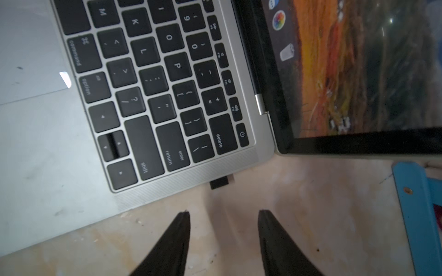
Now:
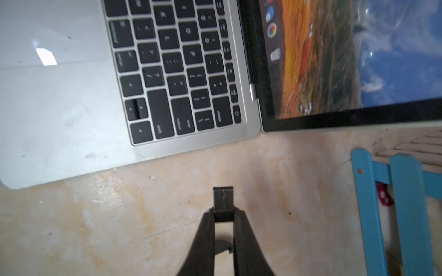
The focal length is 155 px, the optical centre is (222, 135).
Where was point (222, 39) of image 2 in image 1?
[213, 42]
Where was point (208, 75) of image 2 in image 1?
[200, 90]
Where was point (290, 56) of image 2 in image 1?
[309, 52]
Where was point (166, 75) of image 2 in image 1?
[146, 98]
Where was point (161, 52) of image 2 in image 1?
[137, 69]
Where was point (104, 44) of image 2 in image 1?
[64, 70]
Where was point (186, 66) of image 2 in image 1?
[171, 83]
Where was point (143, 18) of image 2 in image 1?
[110, 29]
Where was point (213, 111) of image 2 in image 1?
[211, 136]
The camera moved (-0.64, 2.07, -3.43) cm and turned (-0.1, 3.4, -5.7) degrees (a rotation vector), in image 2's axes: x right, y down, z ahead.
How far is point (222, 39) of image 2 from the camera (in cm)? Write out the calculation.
Same point in image 1: (213, 42)
Lens distortion: small, but non-square pixels can throw off triangulation
Depth by eye ≈ 15.0 cm
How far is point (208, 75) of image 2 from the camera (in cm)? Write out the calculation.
Same point in image 1: (200, 90)
Lens distortion: small
Without the rotation = (200, 90) rotated by (0.1, -3.4, 5.7) degrees = (195, 87)
Shift in x = 195 - 208 = -13 px
Pixels from centre = 195 - 222 = -27 px
Depth = (focal length × move right - pixels from centre × move ahead) / shift = (155 × (-0.64) - (-27) × (-3.43)) / (-13) = (-99.2 - 92.61) / (-13) = -191.81 / (-13) = 14.8 cm
